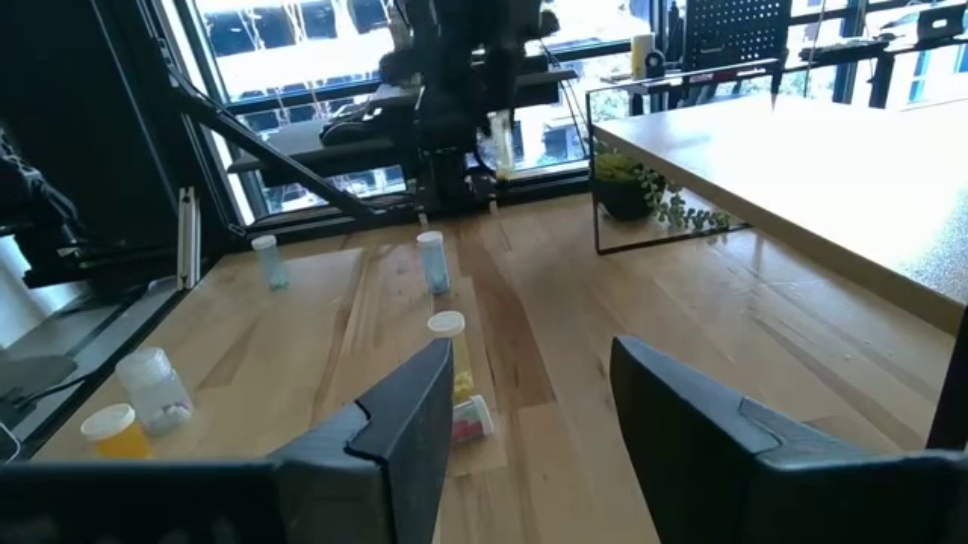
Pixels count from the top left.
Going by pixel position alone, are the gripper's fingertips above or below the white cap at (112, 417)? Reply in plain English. The gripper's fingertips appear above the white cap at (112, 417) in the frame.
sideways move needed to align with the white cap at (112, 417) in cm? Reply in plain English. I'd say 25.0 cm left.
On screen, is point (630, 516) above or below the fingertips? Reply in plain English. In the frame, point (630, 516) is below the fingertips.
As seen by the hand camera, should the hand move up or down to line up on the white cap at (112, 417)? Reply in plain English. Needs to go down.
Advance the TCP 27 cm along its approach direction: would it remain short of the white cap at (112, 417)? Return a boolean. False
